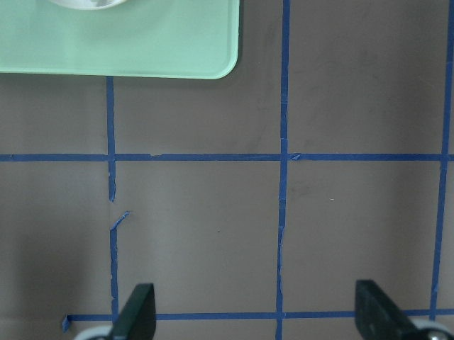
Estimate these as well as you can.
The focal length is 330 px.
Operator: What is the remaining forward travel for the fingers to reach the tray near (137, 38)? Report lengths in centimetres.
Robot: Approximately 30.9 cm.
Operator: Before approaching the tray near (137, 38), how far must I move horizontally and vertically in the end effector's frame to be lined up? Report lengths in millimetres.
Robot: Left by 138 mm, then up by 207 mm.
